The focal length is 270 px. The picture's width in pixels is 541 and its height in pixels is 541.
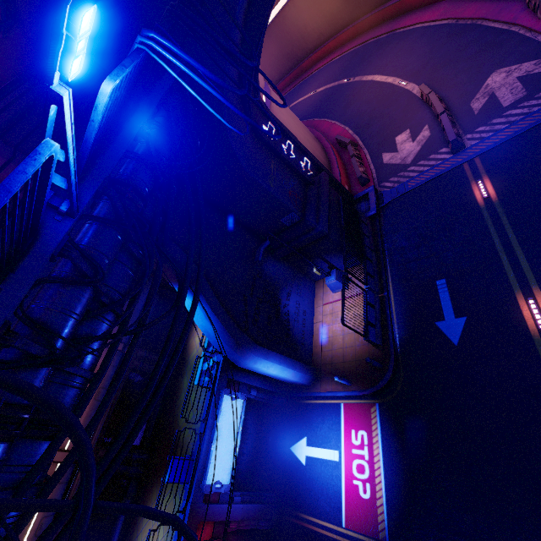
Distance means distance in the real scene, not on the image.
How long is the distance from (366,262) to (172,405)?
44.0ft

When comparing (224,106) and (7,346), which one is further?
(224,106)

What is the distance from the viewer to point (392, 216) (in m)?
15.6

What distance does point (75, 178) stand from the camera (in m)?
4.02

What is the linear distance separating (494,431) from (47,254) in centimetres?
1259

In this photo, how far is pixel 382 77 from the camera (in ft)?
77.4

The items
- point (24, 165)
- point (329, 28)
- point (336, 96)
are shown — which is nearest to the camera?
point (24, 165)

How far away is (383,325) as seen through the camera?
12.8 metres

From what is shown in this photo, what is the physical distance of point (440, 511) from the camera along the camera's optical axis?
8633 millimetres

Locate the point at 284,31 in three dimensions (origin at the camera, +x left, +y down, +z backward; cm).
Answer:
(-192, -3294, -3731)

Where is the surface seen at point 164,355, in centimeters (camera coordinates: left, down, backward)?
(254, 204, -648)

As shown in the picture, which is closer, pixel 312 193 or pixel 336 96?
pixel 312 193

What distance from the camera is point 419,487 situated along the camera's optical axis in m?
9.29

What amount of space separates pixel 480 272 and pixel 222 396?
12017 millimetres

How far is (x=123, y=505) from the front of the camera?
85.2 inches

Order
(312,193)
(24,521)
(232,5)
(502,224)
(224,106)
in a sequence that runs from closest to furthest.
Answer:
1. (24,521)
2. (232,5)
3. (224,106)
4. (502,224)
5. (312,193)

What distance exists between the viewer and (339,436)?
12.1 metres

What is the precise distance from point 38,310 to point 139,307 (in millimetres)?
12398

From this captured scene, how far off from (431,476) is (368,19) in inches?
1558

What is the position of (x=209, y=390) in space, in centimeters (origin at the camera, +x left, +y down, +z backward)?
(303, 591, -1336)

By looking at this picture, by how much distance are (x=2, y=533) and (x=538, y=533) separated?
472 inches

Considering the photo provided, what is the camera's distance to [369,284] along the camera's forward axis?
13.3m

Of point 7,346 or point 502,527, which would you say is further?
point 502,527
